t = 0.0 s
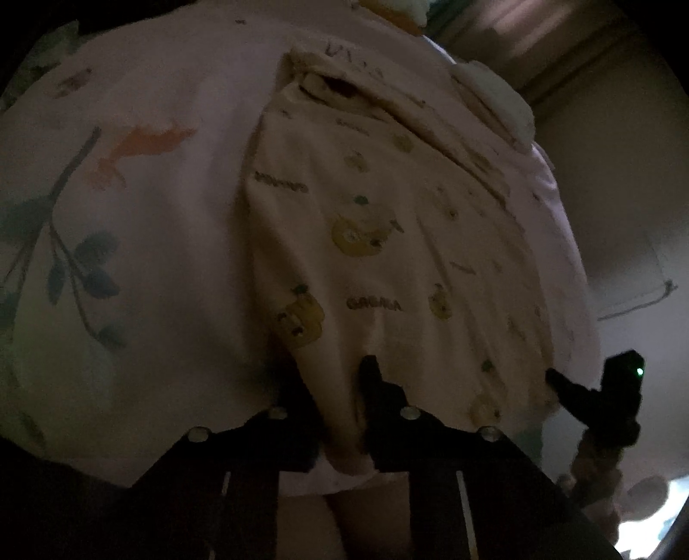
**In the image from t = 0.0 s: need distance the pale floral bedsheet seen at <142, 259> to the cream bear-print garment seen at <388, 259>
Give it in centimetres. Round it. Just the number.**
13

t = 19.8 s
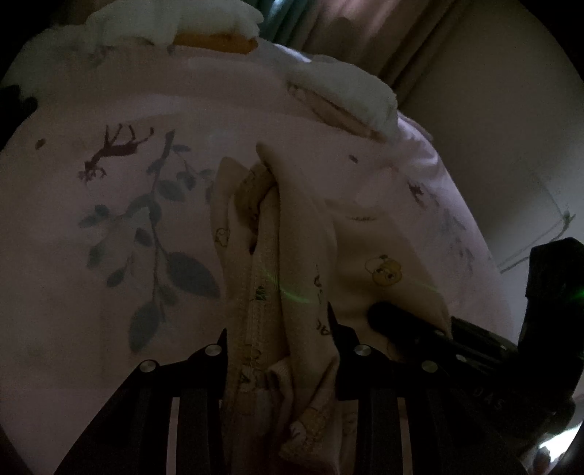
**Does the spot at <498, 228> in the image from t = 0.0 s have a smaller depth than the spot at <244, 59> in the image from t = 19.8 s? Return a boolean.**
true

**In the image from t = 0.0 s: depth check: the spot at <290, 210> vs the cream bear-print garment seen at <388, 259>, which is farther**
cream bear-print garment seen at <388, 259>

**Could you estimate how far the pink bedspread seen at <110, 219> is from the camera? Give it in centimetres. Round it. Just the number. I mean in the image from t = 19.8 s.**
16

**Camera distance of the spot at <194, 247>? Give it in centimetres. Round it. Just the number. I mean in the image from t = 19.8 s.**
19

